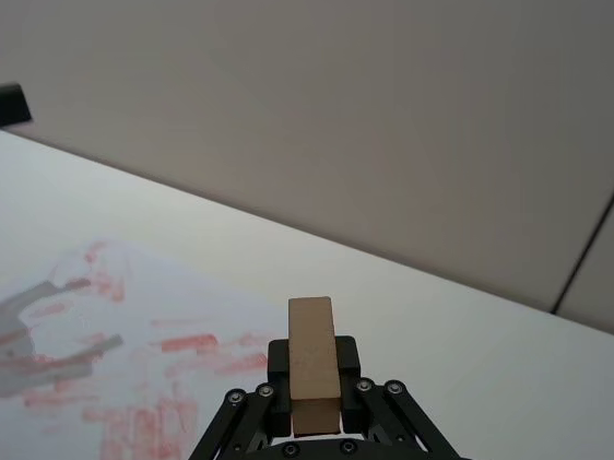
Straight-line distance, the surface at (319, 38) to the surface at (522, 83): 0.188 m.
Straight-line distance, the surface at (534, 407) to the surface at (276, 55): 0.395 m.
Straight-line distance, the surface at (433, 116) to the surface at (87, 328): 0.356 m.
